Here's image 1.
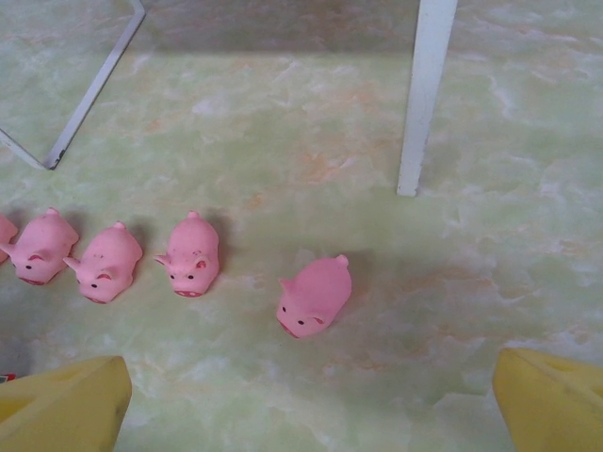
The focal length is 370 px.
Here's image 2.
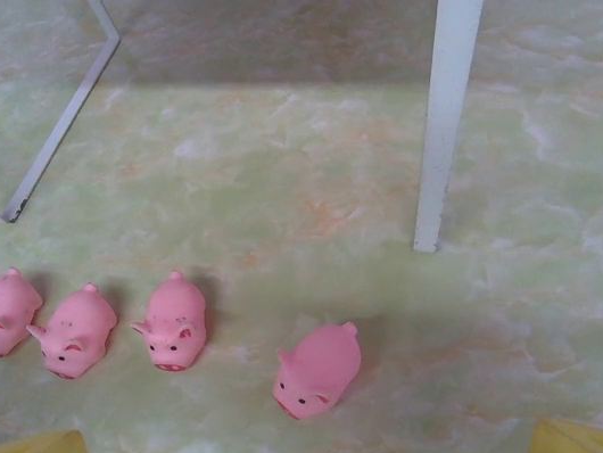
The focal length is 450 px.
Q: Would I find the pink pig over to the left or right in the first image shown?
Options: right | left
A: left
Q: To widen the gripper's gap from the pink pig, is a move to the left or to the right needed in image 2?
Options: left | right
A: right
